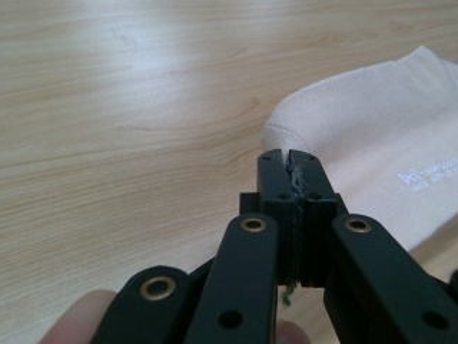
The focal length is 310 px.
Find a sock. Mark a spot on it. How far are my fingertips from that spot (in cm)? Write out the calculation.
Where the fingertips would meet: at (281, 192), depth: about 11.4 cm
Sock: at (411, 134), depth: about 14.6 cm
Forward = object depth - fingertip depth = 14.6 - 11.4 = 3.2 cm
Right of the fingertips: about 6.4 cm
Down from the fingertips: about -2.5 cm
Straight-line distance = sqrt(forward^2 + right^2 + down^2) = sqrt(3.2^2 + 6.4^2 + (-2.5)^2) = 7.6 cm
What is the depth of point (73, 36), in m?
0.231
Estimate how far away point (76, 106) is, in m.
0.192
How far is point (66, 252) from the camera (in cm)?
14.0
